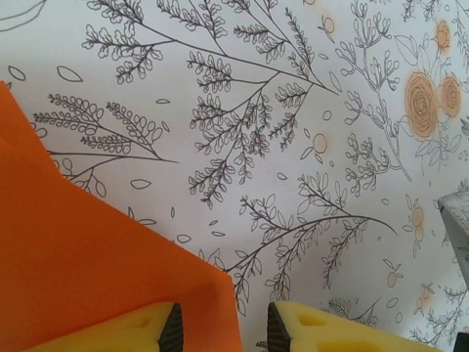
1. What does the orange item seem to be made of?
It seems to be made of a thin, flexible material such as cloth or paper, though it's hard to be sure.
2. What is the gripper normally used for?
It is normally used for grasping and moving objects.
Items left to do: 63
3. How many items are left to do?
There are 63 items left to do.
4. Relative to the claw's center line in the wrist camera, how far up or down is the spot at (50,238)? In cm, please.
Shift 2.7 cm up to line up.
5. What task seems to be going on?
The gripper seems to be reaching toward or handling an orange item on a patterned surface.
